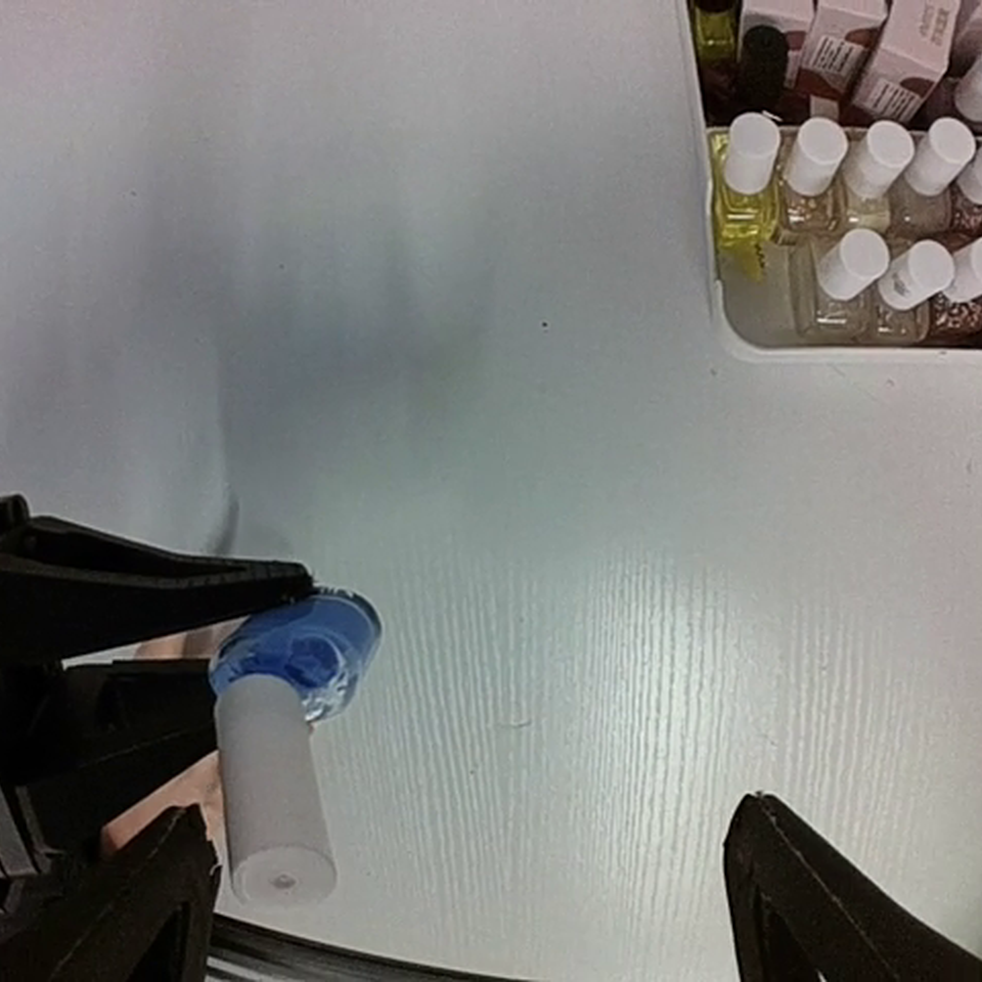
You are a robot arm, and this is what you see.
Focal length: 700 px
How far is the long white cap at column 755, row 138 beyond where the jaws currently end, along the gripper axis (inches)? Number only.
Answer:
5.6
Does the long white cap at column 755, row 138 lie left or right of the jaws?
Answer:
right
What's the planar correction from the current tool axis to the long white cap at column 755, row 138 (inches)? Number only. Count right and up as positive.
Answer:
[3.4, 4.0]
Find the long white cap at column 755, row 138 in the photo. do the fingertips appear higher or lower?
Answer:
lower
